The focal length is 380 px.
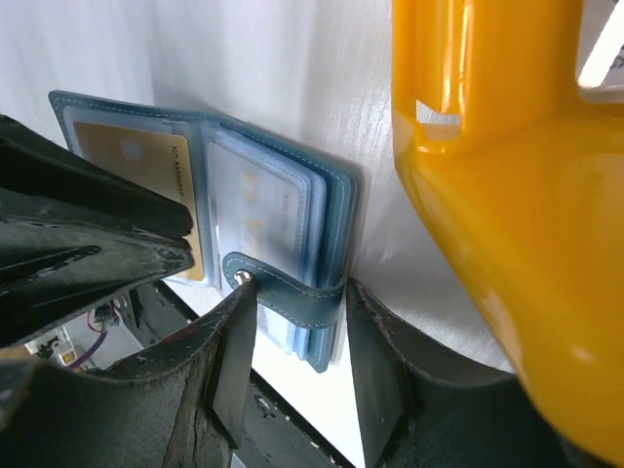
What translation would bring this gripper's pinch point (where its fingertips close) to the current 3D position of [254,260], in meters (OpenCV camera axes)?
(-0.020, -0.011, 0.008)

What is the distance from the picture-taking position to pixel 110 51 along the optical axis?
0.676ft

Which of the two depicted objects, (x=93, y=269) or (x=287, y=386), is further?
(x=287, y=386)

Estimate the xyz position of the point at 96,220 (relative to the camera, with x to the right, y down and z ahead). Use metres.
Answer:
(-0.078, -0.006, 0.137)

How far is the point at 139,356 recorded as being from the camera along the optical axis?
0.078 meters

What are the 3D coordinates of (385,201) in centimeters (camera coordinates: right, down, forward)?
(2.4, -1.2, 12.4)

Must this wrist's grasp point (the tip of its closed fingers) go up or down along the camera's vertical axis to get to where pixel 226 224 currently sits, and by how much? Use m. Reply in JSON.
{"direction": "up", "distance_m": 0.026}

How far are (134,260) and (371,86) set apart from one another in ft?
0.359

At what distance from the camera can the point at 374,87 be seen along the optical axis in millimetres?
110

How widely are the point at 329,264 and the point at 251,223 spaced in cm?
4.0

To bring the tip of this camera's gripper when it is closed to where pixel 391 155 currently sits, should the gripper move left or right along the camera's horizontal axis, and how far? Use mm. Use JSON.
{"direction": "right", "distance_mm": 28}

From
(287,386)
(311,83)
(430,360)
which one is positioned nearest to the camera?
(430,360)

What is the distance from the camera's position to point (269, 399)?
0.245 m

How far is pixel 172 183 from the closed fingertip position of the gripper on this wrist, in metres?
0.078

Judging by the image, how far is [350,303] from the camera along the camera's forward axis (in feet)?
0.438

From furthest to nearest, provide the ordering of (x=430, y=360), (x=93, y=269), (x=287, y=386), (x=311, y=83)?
1. (x=287, y=386)
2. (x=93, y=269)
3. (x=311, y=83)
4. (x=430, y=360)

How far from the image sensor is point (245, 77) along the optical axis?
5.69 inches

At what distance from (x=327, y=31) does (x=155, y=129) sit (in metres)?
0.085

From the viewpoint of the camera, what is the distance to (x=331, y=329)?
16.4cm

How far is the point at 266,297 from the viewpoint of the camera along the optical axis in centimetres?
15.9

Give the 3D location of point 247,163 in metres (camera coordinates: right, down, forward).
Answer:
(-0.025, -0.029, 0.147)

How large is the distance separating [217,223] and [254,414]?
0.526 ft

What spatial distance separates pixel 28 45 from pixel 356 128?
1.005ft

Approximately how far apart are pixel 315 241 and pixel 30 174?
11.1 centimetres

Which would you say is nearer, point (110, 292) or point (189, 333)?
point (189, 333)

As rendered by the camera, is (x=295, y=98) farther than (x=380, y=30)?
Yes

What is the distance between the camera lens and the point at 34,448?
3.2 centimetres
